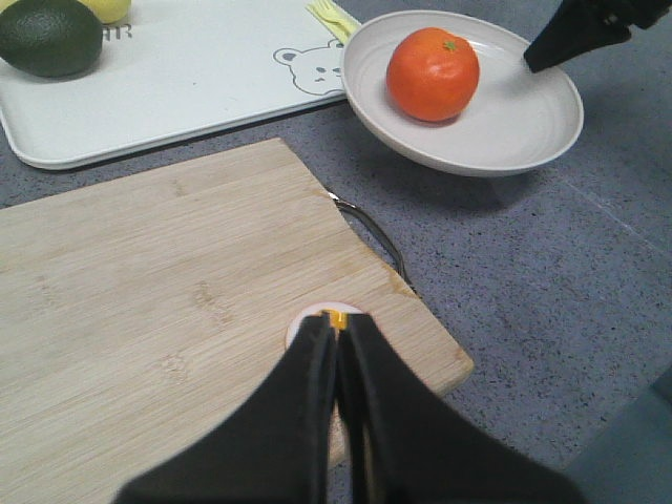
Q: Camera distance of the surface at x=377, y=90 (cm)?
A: Around 43.7 centimeters.
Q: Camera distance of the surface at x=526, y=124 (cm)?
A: Around 43.0 centimeters.
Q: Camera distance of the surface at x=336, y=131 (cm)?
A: Around 47.2 centimeters.
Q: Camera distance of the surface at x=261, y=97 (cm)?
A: Around 48.9 centimeters.
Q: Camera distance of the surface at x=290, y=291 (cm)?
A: Around 32.2 centimeters.
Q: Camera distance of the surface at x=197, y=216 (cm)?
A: Around 35.5 centimeters.
